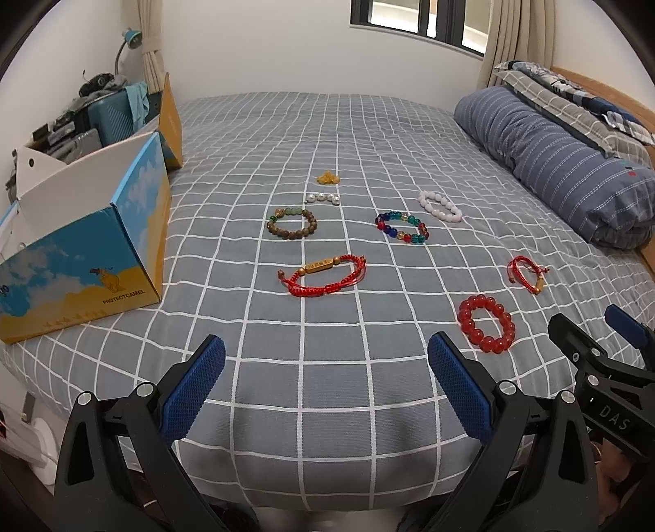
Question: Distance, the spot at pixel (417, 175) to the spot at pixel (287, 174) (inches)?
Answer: 10.4

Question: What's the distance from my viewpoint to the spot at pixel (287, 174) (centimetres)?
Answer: 42.8

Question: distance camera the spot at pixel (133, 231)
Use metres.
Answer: 0.170

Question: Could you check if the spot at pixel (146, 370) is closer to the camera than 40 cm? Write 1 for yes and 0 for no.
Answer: 1

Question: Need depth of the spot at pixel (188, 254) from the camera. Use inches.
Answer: 10.2

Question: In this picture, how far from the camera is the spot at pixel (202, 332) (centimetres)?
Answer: 19.4

